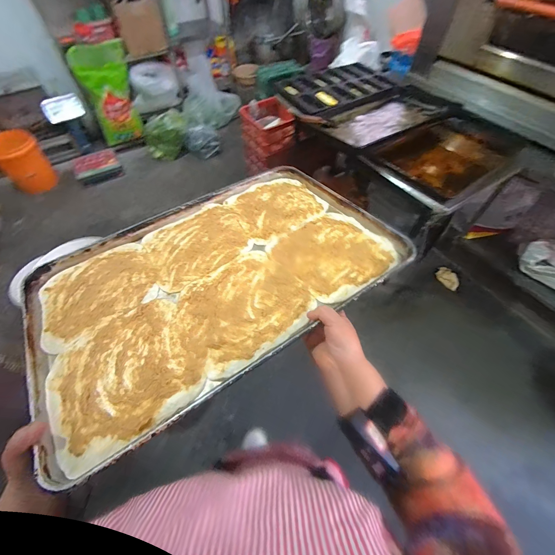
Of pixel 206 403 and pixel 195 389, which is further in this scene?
pixel 206 403

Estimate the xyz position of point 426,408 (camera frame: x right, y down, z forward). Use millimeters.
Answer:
(997, 877, 1842)

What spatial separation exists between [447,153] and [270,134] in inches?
42.75

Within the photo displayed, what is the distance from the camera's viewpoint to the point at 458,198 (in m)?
1.071

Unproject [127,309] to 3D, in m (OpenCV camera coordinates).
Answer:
(-0.247, 0.053, 0.453)

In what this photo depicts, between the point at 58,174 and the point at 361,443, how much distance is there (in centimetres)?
285.2

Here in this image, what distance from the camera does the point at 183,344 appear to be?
0.407 m

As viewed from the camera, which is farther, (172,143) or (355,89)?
(172,143)

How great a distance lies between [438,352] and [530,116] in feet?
4.449

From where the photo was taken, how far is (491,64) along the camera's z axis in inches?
52.60

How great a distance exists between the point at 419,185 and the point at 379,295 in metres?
0.809

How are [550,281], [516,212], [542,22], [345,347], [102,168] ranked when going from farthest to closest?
[102,168], [516,212], [550,281], [542,22], [345,347]

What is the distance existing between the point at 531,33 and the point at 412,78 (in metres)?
0.526

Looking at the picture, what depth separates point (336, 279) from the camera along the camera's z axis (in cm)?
46.7

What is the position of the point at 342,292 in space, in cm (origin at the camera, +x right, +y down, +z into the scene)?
(10.7, 2.4, 44.9)

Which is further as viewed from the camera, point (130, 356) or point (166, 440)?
point (166, 440)

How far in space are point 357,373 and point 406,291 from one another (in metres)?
1.539

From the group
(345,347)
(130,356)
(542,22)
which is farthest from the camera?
(542,22)

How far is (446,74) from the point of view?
1.476 m

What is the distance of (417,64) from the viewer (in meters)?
1.538

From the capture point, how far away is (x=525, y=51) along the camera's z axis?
4.001ft

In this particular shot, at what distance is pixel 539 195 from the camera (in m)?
1.553

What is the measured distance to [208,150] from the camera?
244.6 cm
